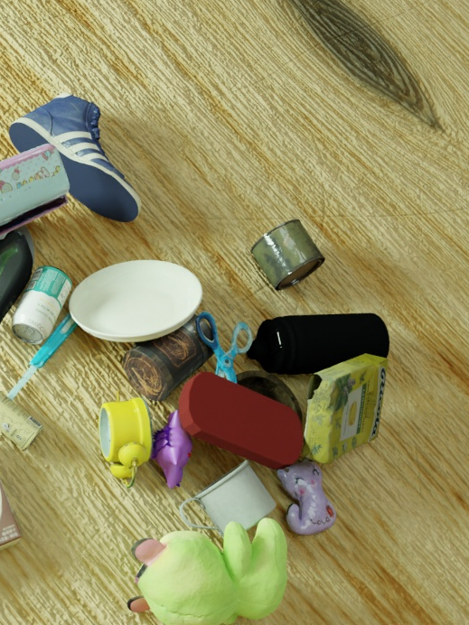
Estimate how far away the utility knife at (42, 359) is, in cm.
109.9
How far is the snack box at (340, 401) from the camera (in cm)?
112.2
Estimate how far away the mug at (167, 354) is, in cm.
113.2
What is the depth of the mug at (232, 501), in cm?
105.2
